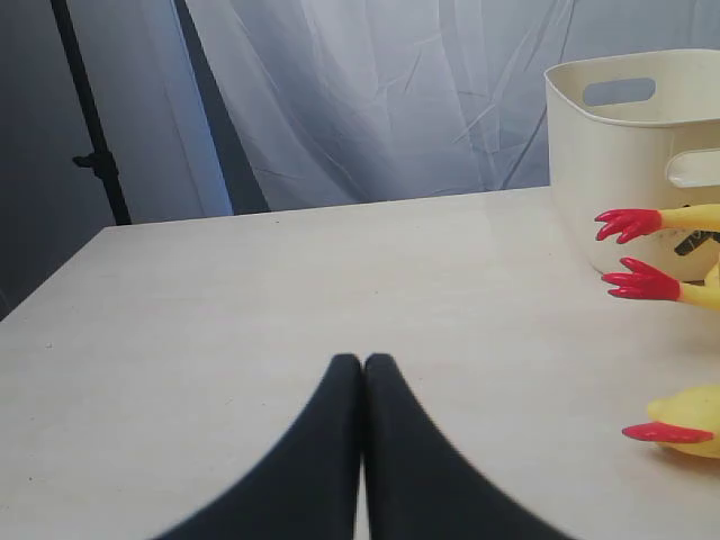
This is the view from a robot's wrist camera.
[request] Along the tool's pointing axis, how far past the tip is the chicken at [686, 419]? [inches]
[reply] The chicken at [686, 419] is 5.7 in ahead.
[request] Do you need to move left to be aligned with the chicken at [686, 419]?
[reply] Nope
